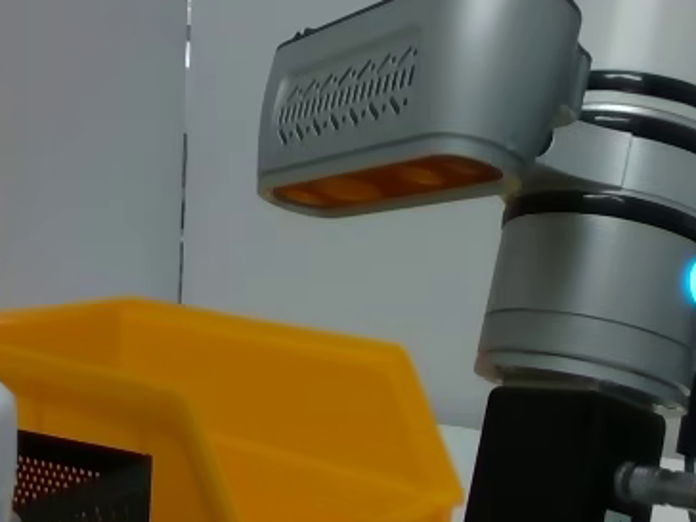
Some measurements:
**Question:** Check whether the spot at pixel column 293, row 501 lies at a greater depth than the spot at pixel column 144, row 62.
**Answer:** No

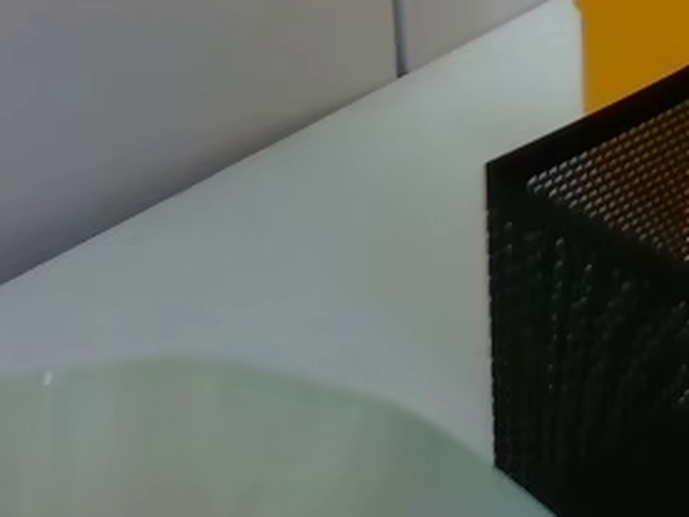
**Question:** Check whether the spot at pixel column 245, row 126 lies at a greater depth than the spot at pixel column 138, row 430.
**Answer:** Yes

